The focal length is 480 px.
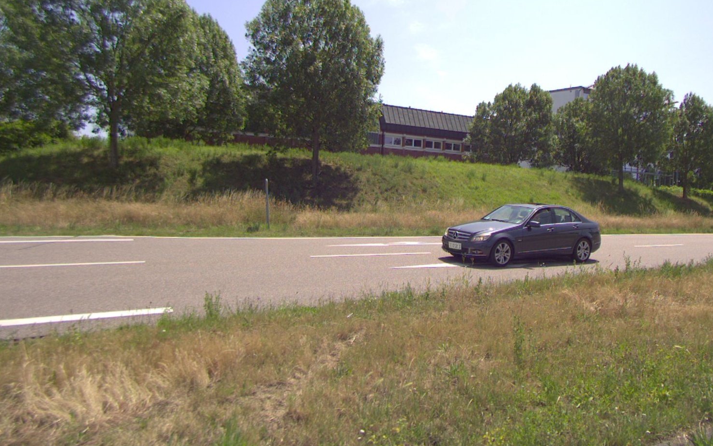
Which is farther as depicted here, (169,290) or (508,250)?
(508,250)

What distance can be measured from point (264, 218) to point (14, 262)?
8.87 m

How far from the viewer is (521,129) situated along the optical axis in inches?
1711

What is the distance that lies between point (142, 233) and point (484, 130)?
3787 centimetres

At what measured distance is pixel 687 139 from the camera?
4081 cm

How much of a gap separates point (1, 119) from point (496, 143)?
127ft

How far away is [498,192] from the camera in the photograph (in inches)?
1232

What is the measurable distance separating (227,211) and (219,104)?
58.5ft

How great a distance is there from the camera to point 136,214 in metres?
16.0

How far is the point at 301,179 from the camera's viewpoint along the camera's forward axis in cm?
2705

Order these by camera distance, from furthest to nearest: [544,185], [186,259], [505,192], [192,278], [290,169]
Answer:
1. [544,185]
2. [505,192]
3. [290,169]
4. [186,259]
5. [192,278]

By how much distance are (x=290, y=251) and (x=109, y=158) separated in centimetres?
1637

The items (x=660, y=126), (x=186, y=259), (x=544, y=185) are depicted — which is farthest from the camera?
(x=660, y=126)

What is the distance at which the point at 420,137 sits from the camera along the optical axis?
167 feet

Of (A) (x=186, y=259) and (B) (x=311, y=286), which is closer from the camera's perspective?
(B) (x=311, y=286)

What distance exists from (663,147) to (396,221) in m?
39.0

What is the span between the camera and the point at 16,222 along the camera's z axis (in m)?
14.2

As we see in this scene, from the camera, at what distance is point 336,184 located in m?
27.8

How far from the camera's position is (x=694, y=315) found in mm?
5112

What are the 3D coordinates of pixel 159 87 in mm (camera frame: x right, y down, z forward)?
(-8506, -5672, 21400)

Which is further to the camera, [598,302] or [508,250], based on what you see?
[508,250]

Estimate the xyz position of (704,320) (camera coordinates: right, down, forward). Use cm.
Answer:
(385, 104, 500)

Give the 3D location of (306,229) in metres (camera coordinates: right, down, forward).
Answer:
(-1.62, 0.19, 16.14)
